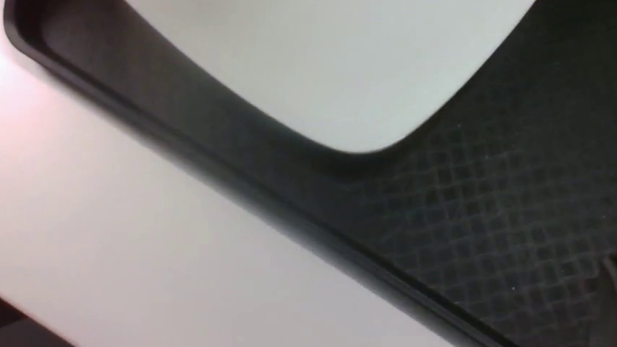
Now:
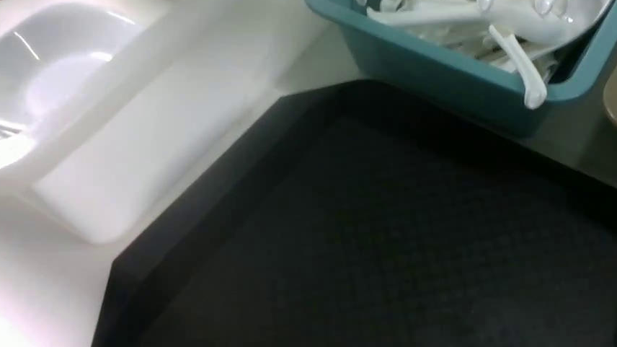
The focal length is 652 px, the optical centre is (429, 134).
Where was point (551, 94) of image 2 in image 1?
out of view
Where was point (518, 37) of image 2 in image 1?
out of view
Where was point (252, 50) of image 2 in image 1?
out of view
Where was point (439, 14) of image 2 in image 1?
out of view
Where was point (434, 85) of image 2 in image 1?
out of view
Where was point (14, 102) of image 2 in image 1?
out of view
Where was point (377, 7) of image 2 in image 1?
out of view
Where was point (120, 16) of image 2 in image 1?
out of view
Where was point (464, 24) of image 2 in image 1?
out of view
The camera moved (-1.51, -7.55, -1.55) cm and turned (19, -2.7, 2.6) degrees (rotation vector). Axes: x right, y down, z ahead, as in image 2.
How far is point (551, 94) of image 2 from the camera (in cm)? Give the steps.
Match in image 1: out of view, so can't triangulate
Estimated depth: about 43.3 cm
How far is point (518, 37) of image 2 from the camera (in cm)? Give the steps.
Match in image 1: out of view, so can't triangulate
Estimated depth: about 50.6 cm
